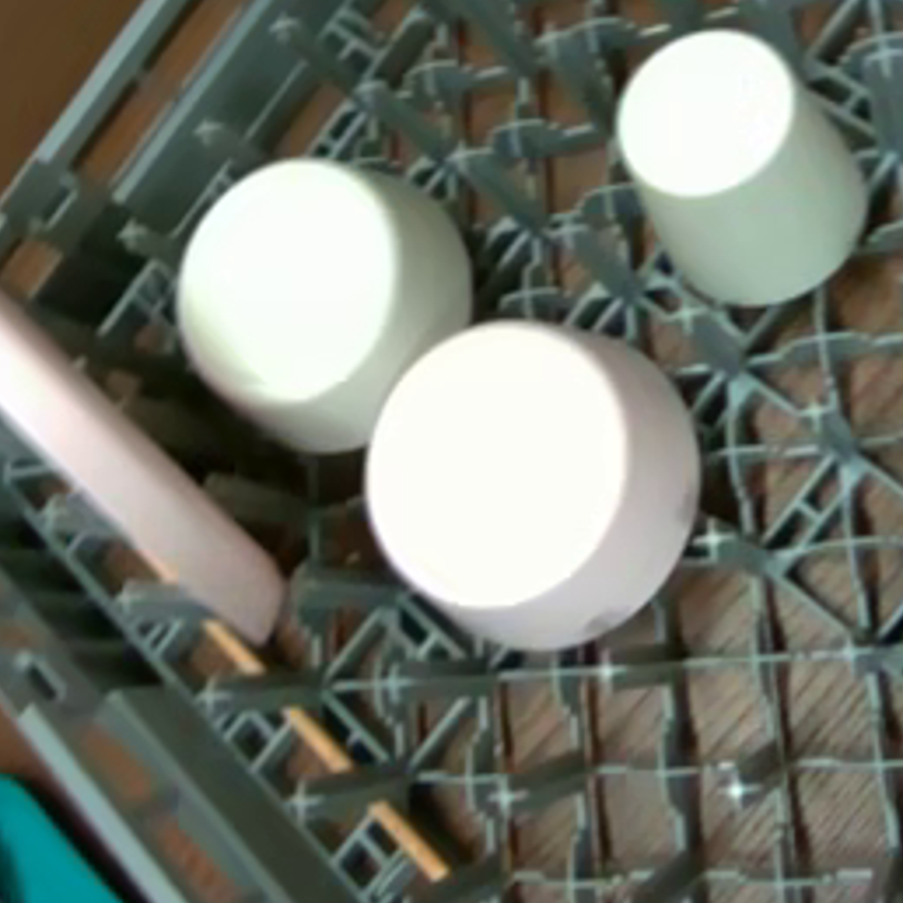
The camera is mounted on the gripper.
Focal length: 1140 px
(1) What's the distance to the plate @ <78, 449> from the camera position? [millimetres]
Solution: 325 mm
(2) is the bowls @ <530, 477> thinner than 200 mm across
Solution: Yes
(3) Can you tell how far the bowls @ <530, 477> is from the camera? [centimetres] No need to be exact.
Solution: 37 cm
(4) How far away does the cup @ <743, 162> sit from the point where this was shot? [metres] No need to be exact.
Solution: 0.35 m
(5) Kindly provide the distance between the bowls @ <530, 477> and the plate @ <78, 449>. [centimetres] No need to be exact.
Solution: 14 cm
